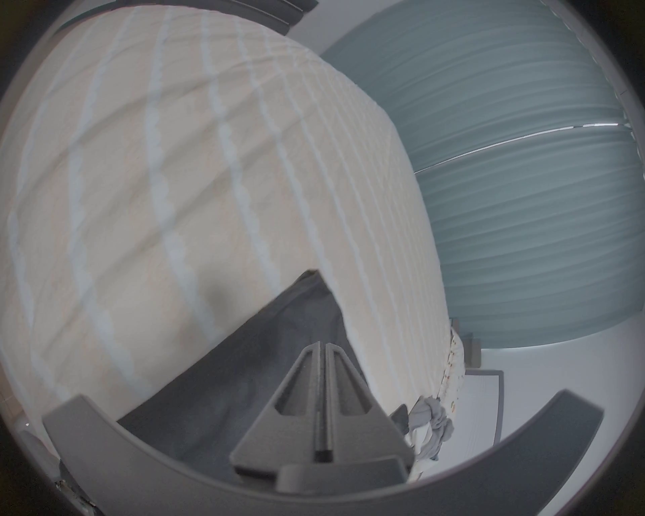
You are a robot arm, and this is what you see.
In this photo, of point (366, 187) and point (230, 170), the one closer to the camera is point (230, 170).
Point (350, 147) has a depth from the camera of 36.2 cm.
The segment joining point (350, 147) and point (243, 354) has a length of 43.1 cm.
Point (243, 354) sits 13.6 cm from the camera.
